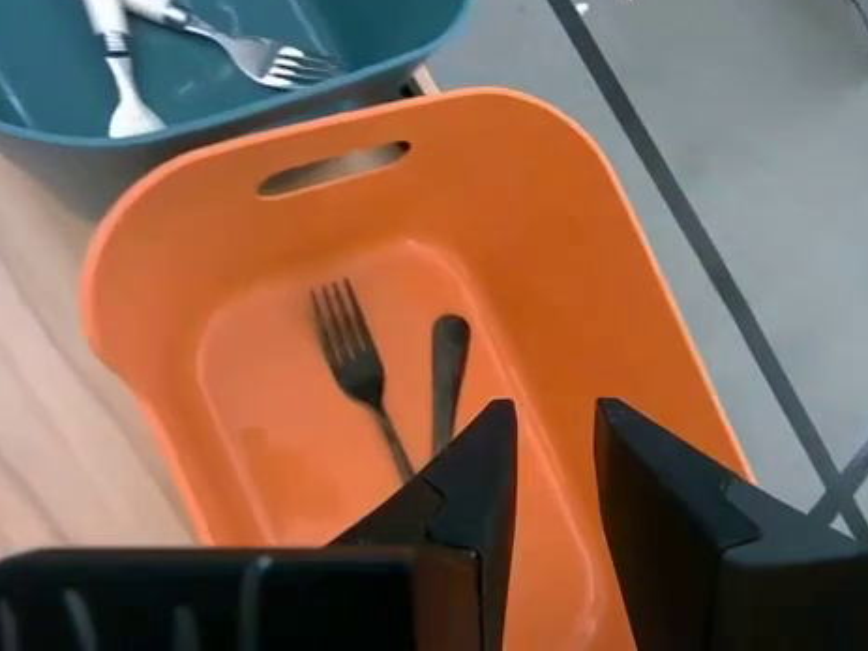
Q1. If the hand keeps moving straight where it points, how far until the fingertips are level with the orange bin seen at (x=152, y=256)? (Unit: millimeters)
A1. 96 mm forward.

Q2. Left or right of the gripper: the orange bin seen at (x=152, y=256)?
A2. My answer: left.

